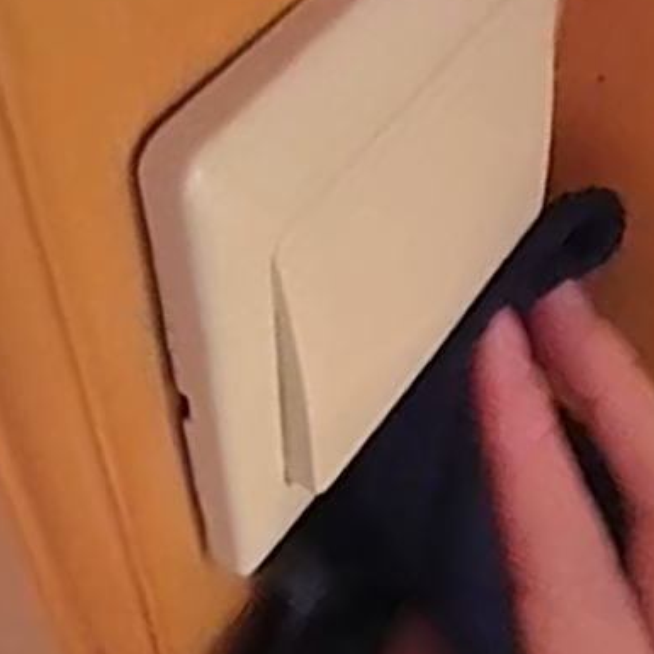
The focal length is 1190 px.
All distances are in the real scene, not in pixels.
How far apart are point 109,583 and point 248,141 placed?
0.071 metres

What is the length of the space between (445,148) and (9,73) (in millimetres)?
77

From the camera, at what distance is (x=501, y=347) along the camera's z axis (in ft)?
0.626

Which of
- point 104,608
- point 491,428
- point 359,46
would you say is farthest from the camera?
point 491,428

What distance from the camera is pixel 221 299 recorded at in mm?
131

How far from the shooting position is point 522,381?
191 mm

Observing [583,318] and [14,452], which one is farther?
[583,318]

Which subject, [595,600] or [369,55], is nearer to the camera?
[369,55]

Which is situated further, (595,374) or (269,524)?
(595,374)

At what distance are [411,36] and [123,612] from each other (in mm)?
89

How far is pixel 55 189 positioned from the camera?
0.108 meters

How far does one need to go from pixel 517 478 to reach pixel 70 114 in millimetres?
108

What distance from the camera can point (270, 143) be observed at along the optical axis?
123 mm

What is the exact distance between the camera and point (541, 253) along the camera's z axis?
0.656 ft

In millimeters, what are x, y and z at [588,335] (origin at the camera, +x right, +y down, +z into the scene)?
(45, 1, 204)

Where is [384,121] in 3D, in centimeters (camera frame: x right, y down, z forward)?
(0.7, -2.5, 14.2)

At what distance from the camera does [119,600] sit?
0.167 m

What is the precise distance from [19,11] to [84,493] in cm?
6.7

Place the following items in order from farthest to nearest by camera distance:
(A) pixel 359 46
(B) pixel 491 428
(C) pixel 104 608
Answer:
1. (B) pixel 491 428
2. (C) pixel 104 608
3. (A) pixel 359 46

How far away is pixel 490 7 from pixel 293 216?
4.7cm

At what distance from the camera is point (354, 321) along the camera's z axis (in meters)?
0.155

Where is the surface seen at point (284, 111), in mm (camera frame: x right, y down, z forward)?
(-4, -23, 124)

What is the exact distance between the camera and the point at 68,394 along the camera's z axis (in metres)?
0.129
